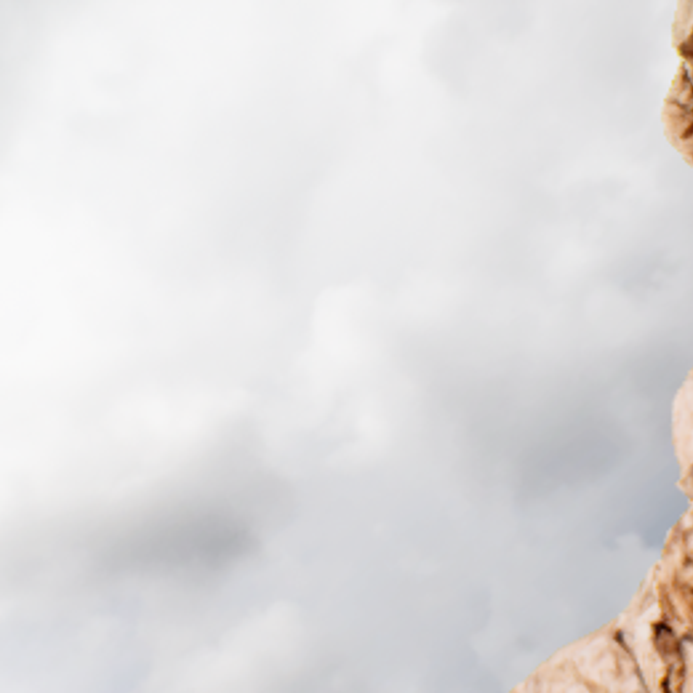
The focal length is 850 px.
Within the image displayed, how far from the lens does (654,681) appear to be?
7271 centimetres

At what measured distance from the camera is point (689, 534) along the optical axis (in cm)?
6589

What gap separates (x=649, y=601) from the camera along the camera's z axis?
276ft

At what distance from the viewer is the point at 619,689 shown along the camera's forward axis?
86173 millimetres

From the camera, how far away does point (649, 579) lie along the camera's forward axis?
85.4 meters

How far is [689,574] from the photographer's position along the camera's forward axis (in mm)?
65570
